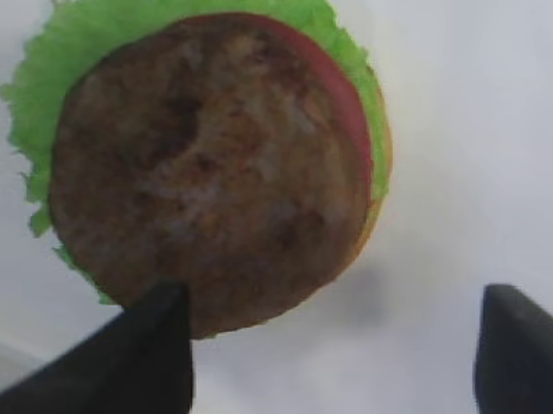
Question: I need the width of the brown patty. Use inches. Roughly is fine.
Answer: 4

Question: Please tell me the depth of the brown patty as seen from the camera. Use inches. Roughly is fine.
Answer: 7

